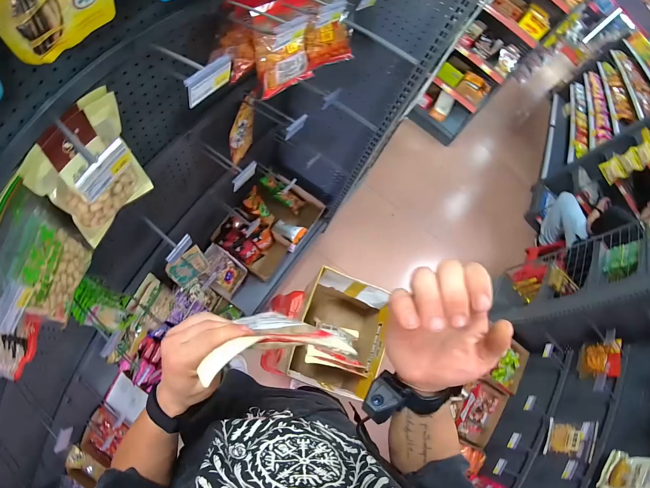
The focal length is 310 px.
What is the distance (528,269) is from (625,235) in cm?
88.9

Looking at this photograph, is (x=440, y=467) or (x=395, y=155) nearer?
(x=440, y=467)

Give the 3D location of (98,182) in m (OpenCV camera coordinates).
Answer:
(-0.224, -0.066, 0.245)

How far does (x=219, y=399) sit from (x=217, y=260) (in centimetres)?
83.5

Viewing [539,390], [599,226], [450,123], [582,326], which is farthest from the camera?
[450,123]

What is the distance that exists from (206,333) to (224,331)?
18 millimetres

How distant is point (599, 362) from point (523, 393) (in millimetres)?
491

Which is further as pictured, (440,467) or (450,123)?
(450,123)

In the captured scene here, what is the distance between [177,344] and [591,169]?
2487 mm

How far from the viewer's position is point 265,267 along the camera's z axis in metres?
1.349

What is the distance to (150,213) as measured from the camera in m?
0.704

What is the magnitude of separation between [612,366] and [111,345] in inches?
62.09

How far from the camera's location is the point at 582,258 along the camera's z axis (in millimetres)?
1044

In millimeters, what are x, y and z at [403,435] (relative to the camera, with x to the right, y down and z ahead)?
(89, 221, 307)

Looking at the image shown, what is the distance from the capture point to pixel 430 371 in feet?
0.789

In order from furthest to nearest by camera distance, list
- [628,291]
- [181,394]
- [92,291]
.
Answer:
1. [628,291]
2. [92,291]
3. [181,394]

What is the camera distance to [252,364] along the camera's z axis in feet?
4.250

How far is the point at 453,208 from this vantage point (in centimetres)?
215.9

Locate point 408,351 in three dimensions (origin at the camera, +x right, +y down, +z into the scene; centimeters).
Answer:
(6.8, 8.8, 24.1)

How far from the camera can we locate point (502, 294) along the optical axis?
5.631 feet

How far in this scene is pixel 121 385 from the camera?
0.977 m

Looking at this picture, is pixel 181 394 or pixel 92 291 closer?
pixel 181 394

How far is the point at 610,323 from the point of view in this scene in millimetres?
786
